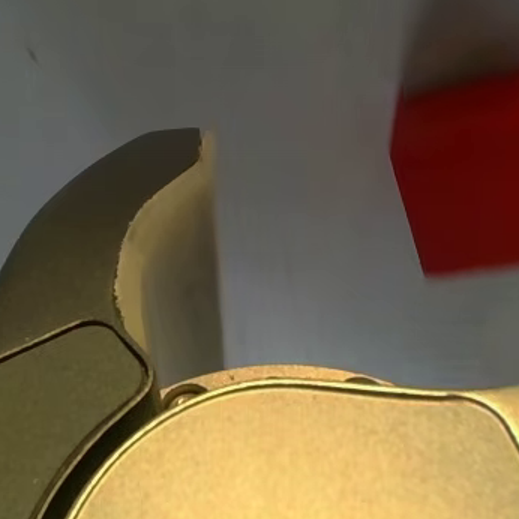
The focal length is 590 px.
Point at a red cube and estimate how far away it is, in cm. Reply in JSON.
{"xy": [483, 152], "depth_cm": 14.8}
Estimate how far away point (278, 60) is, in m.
0.189
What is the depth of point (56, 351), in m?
0.071
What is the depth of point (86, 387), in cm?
6.6
